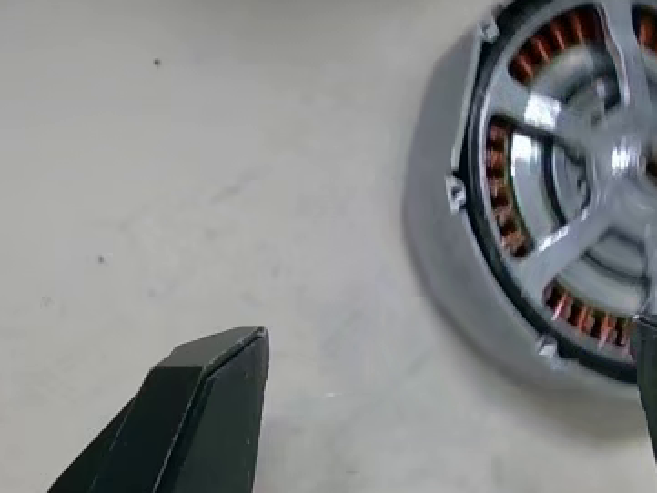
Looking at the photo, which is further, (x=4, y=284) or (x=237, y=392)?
(x=4, y=284)

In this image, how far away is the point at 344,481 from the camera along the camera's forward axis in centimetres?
14.5

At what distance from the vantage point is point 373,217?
159 millimetres

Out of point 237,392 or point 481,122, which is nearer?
point 237,392

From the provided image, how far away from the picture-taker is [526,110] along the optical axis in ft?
0.464

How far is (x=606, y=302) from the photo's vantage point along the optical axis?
14.1 centimetres

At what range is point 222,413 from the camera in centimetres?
8.0

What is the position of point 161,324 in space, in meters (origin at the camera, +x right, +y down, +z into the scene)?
(-0.033, 0.016, 0.143)

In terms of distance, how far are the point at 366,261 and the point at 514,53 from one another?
2.09 inches

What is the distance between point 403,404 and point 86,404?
6.4 cm

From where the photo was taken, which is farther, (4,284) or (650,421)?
(4,284)

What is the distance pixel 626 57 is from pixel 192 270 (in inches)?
3.98

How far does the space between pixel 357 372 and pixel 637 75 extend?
3.41 inches

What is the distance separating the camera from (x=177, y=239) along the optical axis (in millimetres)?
148

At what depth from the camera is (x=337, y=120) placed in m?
0.161

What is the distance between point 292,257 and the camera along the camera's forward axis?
0.153 metres

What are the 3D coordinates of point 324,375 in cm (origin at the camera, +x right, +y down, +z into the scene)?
(0.0, 2.7, 14.9)
